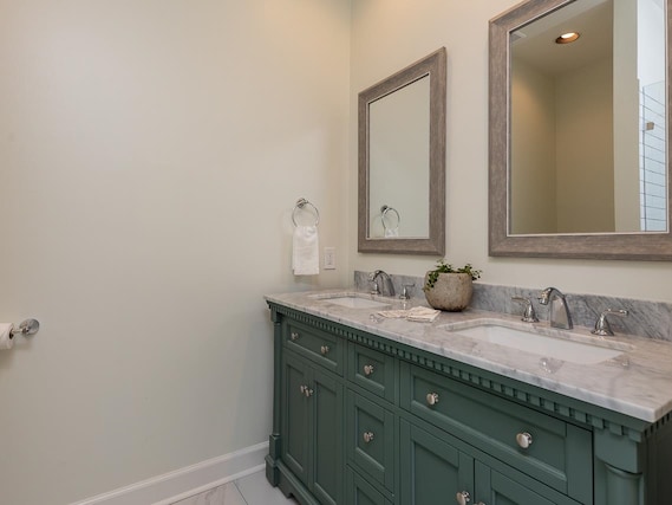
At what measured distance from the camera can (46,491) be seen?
140 centimetres

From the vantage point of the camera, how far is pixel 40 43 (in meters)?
1.37

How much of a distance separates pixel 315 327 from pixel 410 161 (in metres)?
0.90

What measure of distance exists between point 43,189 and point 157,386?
909 millimetres

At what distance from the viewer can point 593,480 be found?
635 mm

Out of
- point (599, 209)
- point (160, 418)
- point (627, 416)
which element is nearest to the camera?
point (627, 416)

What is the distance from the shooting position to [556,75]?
48.8 inches

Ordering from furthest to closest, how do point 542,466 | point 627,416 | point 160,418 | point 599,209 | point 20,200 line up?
point 160,418, point 20,200, point 599,209, point 542,466, point 627,416

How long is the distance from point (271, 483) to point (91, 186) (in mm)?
1520

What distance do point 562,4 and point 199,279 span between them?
173cm

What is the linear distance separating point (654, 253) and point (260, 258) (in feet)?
4.98

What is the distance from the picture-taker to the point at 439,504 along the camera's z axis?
92cm

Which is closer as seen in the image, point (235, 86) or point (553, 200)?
point (553, 200)

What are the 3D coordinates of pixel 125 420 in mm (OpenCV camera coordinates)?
(-883, 705, 1545)

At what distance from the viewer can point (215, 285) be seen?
1.74 metres

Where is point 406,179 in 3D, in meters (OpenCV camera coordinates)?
(0.34, -0.35, 1.76)

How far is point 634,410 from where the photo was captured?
0.55m

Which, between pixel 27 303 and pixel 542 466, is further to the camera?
pixel 27 303

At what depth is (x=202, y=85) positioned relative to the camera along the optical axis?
1.70 metres

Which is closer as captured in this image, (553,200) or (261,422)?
(553,200)

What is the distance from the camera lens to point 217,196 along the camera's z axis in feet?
5.68

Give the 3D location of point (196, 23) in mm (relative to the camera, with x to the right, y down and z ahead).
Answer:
(-638, -1049, 1680)

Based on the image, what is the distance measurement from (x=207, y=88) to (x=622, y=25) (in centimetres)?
158
